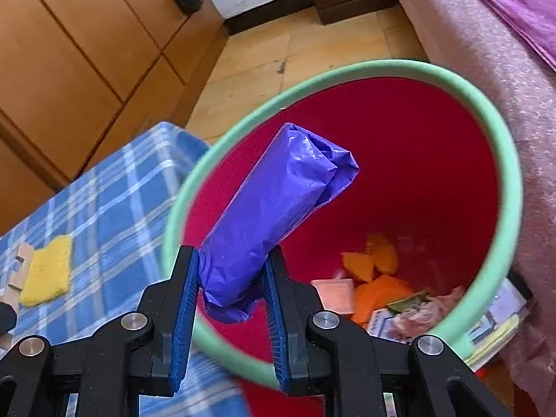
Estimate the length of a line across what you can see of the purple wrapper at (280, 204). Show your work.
Real span ~ 7.3 cm
Endpoints: (207, 311), (326, 139)
Span in the image = sqrt((326 - 207)**2 + (311 - 139)**2) = 209 px
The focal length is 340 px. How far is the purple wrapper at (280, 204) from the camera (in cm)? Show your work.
Depth = focal length * real span / span in the image = 340 * 7.3 / 209 = 11.9 cm
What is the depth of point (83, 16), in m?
1.100
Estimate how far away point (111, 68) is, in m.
1.210
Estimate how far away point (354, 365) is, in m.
0.060
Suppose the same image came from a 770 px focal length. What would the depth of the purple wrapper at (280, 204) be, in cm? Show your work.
Depth = focal length * real span / span in the image = 770 * 7.3 / 209 = 26.9 cm
